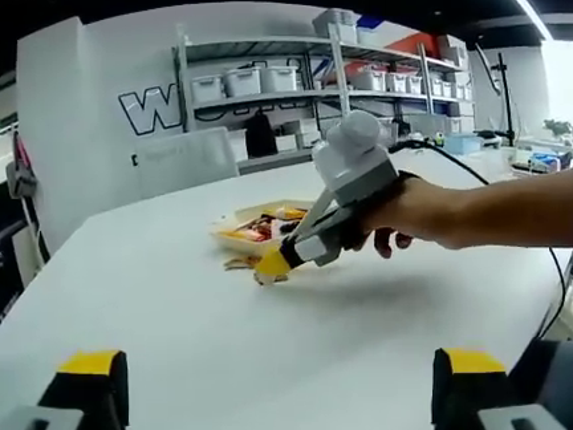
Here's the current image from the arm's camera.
| closer to viewer point (377,426) vs point (264,178) | point (377,426) |
| spatial distance point (211,169) to point (292,167) (centimeters) | 37 |
| measured depth of point (174,181) (centimeters) | 117 |
| point (214,182) distance to camera (centimeters) | 121 |
| distance from camera to point (413,41) (centimeters) | 350 |
| spatial distance point (264,178) to point (413,41) (centimeters) | 413 |
| point (211,169) distance from lens (centimeters) | 123 |
